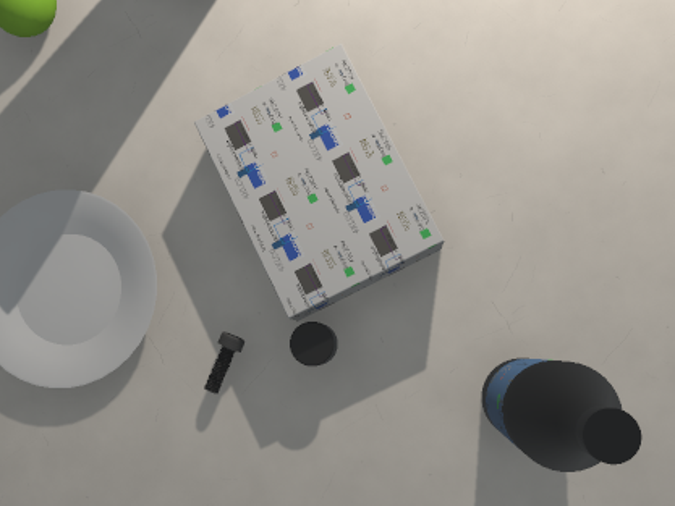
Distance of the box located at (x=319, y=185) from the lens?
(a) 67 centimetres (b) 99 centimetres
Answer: a
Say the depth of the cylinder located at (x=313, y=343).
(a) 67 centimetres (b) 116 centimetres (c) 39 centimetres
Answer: a
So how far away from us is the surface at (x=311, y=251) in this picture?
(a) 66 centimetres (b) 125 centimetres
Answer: a
